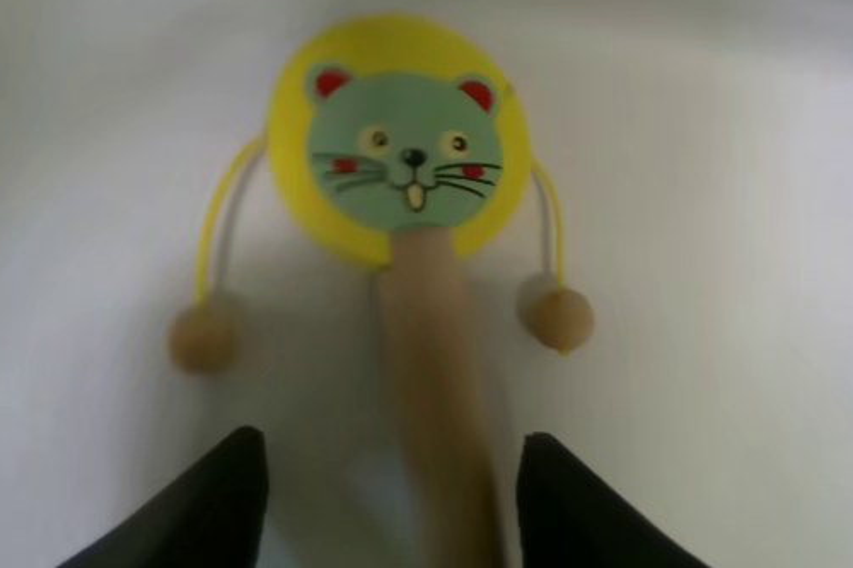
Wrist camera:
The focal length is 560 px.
1. Please determine whether the drum rattle seen at (406, 147) is within 7cm of the gripper's fingertips in straight-line distance. Answer yes or no.
Yes.
2. So if the wooden handle seen at (434, 379) were to go to where the drum rattle seen at (406, 147) is, what's that move in the camera's left/right, up/down and forward/back? Measure in centimetres. Round it. Use signs: + is right and up and forward.
[0, 4, 1]
